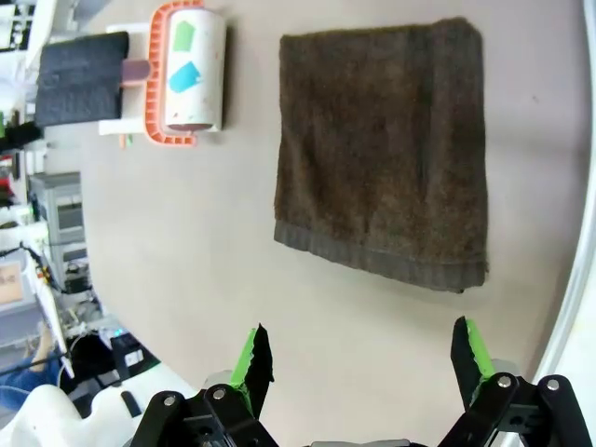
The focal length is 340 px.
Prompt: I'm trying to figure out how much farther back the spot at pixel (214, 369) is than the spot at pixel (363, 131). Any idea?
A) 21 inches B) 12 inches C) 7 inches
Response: C)

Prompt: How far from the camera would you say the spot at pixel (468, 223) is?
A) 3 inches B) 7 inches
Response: B)

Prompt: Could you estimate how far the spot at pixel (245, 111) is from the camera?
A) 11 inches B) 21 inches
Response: A)

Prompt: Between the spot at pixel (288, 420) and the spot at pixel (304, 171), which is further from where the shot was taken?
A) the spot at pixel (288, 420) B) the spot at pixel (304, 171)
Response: A)

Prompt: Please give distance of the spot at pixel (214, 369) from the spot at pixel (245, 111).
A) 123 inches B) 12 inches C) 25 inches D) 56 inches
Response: B)

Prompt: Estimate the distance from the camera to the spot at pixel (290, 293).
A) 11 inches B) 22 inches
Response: A)

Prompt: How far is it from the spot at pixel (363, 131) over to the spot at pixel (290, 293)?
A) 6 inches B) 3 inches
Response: A)

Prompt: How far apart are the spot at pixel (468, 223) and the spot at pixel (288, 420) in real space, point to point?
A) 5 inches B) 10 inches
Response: B)

